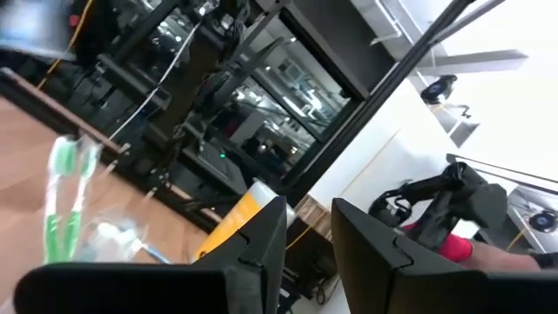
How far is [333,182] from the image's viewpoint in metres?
3.498

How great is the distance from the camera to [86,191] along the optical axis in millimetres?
276

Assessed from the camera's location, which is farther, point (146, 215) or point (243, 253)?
point (146, 215)

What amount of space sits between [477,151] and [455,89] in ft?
2.653

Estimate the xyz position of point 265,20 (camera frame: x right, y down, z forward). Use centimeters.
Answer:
(-19.9, -171.8, 346.8)

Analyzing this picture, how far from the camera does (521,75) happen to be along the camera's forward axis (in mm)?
2524

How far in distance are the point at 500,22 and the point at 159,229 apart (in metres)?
3.056

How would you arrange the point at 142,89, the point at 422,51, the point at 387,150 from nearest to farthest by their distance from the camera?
the point at 422,51 < the point at 142,89 < the point at 387,150

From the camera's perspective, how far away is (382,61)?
3665 mm

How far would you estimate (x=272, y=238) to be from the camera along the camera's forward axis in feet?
0.231

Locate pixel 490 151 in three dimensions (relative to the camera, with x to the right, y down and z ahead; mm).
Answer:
(2435, -99, 3260)

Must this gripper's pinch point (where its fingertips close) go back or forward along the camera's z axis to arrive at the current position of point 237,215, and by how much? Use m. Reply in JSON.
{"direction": "forward", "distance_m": 0.443}

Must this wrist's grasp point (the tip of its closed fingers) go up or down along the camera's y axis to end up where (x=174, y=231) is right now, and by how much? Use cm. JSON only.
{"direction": "down", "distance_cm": 14.2}

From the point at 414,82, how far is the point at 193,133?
10.555 ft

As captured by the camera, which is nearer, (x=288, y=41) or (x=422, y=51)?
(x=422, y=51)

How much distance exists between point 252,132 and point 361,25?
1.952 meters

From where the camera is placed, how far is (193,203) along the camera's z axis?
2.465 ft

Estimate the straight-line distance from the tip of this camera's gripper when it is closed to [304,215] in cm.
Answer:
355.8

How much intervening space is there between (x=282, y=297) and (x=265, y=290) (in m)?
0.887

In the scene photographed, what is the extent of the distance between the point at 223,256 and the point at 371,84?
3.939 m

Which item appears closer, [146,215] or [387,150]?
[146,215]

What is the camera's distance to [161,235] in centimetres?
57.7

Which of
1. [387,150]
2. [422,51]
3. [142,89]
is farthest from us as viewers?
[387,150]

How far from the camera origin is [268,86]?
3.668 metres

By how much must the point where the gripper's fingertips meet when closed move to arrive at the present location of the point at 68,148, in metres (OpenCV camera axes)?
(-0.191, -0.028, 0.127)

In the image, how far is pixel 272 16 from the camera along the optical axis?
3.445 metres

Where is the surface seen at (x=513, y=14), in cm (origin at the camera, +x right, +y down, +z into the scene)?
(185.7, -116.7, 224.4)
